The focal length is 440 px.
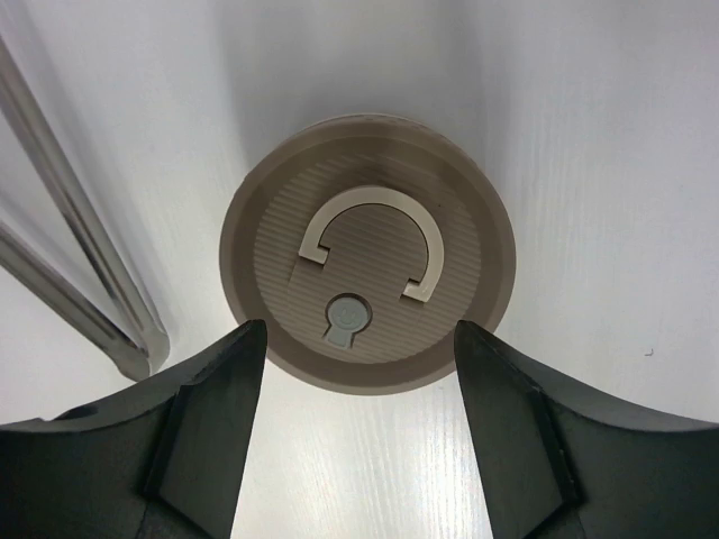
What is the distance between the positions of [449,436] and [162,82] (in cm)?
25.6

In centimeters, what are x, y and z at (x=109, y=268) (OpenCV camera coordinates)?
(-14.0, -0.3, 24.0)

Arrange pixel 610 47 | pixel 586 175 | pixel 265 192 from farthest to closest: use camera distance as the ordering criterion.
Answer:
pixel 586 175, pixel 610 47, pixel 265 192

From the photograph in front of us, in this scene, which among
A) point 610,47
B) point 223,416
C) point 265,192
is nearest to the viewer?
point 223,416

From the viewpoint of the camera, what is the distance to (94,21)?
0.665 feet

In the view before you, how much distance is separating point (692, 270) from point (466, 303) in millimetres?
137

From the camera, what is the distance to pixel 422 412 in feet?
0.894

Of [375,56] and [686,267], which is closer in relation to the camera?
[375,56]

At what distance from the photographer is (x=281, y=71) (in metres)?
0.204

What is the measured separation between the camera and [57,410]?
29.9 centimetres

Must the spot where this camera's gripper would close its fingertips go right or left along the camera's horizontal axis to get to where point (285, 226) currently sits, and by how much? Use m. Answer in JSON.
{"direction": "left", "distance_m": 0.028}

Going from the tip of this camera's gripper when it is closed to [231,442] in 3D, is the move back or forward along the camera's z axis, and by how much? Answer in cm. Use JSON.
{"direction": "back", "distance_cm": 3.7}

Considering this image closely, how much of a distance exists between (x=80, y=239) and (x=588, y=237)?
26.1 centimetres

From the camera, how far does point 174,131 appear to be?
0.719ft

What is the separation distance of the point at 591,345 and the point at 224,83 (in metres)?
0.237

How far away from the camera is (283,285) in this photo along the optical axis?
7.04 inches

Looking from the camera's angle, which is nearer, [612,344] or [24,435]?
[24,435]

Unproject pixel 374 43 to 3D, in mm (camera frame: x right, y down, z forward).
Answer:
(5, -104, 196)

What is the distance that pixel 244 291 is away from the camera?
0.589 ft

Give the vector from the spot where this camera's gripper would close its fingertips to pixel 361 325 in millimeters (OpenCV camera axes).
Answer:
(1, 1, 31)

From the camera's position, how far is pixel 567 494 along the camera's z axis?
6.9 cm

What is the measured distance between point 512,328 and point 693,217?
103 mm

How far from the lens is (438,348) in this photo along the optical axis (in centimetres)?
18.4

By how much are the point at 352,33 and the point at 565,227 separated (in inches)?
5.44

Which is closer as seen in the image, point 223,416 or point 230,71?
point 223,416

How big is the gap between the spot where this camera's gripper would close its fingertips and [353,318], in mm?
30

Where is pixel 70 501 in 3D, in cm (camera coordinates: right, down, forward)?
(-3.8, 3.0, 5.7)
